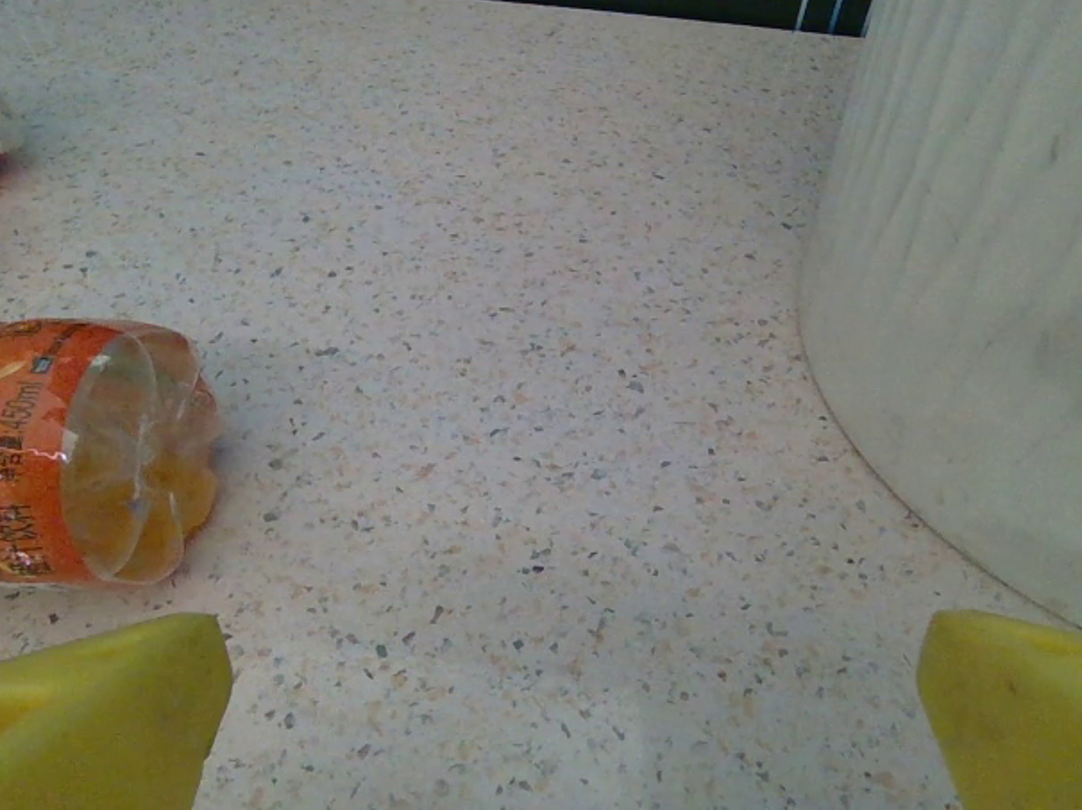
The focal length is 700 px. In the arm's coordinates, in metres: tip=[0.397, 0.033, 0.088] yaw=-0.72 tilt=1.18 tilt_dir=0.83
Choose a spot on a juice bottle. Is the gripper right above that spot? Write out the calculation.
Juice bottle: pixel (102, 424)
Spot straight below the gripper: (555, 782)
Offset right in the image ~ -0.097 m
Offset up in the image ~ 0.056 m
Image right, in the arm's axes = (cos(yaw), sin(yaw)) = (cos(-0.72), sin(-0.72)) = (0.752, -0.659)
Image up, in the arm's axes = (-sin(yaw), cos(yaw)) = (0.659, 0.752)
Move = offset right * image right + offset up * image up = -0.097 * (0.752, -0.659) + 0.056 * (0.659, 0.752) = (-0.036, 0.106) m
New position = tip + move = (0.397, 0.033) + (-0.036, 0.106) = (0.361, 0.139) m
Distance to move = sqrt((-0.036)**2 + 0.106**2) = 0.112 m
Lined up (within 0.02 m)? 0.112 >= 0.02, so no
